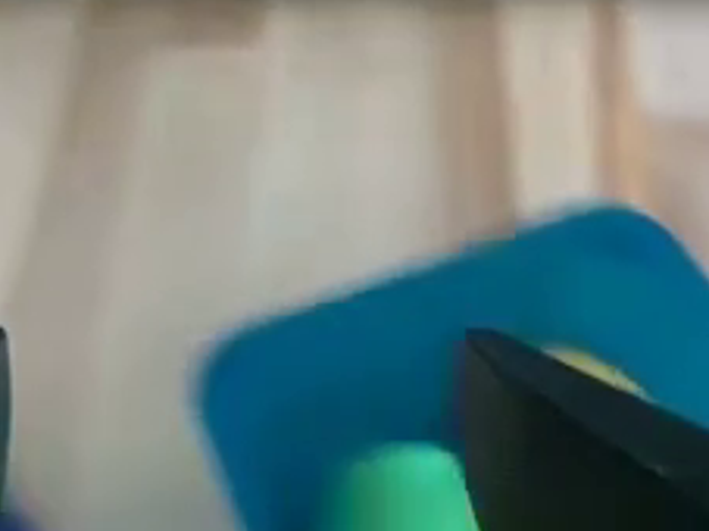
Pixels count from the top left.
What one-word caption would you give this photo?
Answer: Container
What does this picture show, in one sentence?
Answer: It is a blurry close-up of a blue container holding a green object and a yellowish one on a light wooden surface, partly blocked by a dark gripper finger.
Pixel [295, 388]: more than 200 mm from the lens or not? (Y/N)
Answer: Y
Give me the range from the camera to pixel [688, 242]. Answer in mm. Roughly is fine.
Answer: It's roughly 350 mm from the lens.
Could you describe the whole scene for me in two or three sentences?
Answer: A blue container with rounded corners sits on a pale wooden surface with brownish streaks, and everything is quite blurry. Inside it are a bright green object and something yellowish that is mostly hidden. A dark gripper finger reaches in from the lower right, and a sliver of another dark shape shows at the left edge.
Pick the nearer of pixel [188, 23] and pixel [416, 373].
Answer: It looks like pixel [416, 373] is nearer.
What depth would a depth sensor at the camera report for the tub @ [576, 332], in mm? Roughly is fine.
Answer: 310 mm from the camera.
